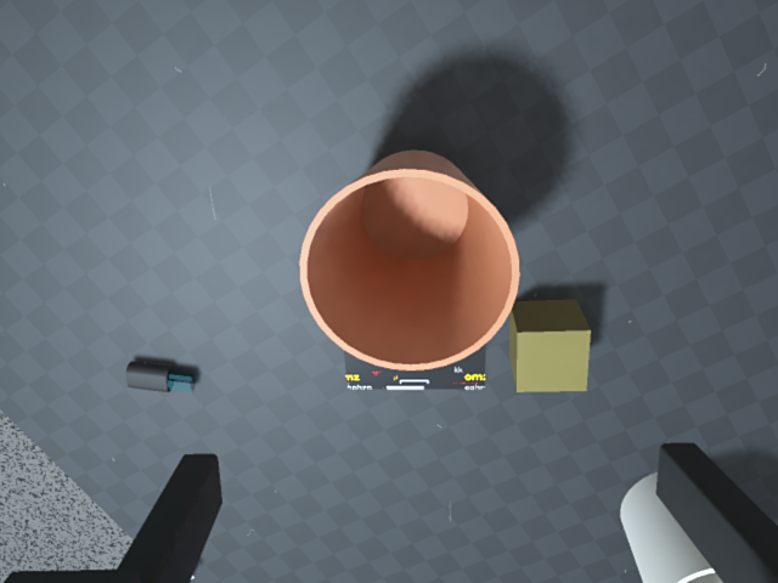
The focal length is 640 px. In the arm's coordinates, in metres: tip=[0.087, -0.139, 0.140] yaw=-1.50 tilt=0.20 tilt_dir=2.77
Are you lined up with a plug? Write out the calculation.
Plug: pixel (159, 378)
Spot straight below the gripper: (435, 168)
Offset right in the picture ≈ -0.171 m
Offset up in the picture ≈ -0.129 m
Picture right, in the arm's axes = (cos(yaw), sin(yaw)) = (cos(-1.50), sin(-1.50)) = (0.071, -0.997)
Picture up, in the arm's axes = (-sin(yaw), cos(yaw)) = (0.997, 0.071)
Move = offset right * picture right + offset up * picture up = -0.171 * (0.071, -0.997) + (-0.129) * (0.997, 0.071) = (-0.141, 0.161) m
Goal = tip + move = (0.087, -0.139) + (-0.141, 0.161) = (-0.054, 0.022) m
Distance to move = sqrt((-0.141)^2 + 0.161^2) = 0.214 m
Lined up (within 0.02 m)? 0.214 >= 0.02, so no
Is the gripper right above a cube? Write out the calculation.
Cube: pixel (548, 346)
Spot straight below the gripper: (435, 168)
Offset right in the picture ≈ 0.060 m
Offset up in the picture ≈ -0.087 m
Picture right, in the arm's axes = (cos(yaw), sin(yaw)) = (cos(-1.50), sin(-1.50)) = (0.071, -0.997)
Picture up, in the arm's axes = (-sin(yaw), cos(yaw)) = (0.997, 0.071)
Move = offset right * picture right + offset up * picture up = 0.060 * (0.071, -0.997) + (-0.087) * (0.997, 0.071) = (-0.082, -0.066) m
Goal = tip + move = (0.087, -0.139) + (-0.082, -0.066) = (0.005, -0.205) m
Distance to move = sqrt((-0.082)^2 + (-0.066)^2) = 0.105 m
Lined up (within 0.02 m)? 0.105 >= 0.02, so no
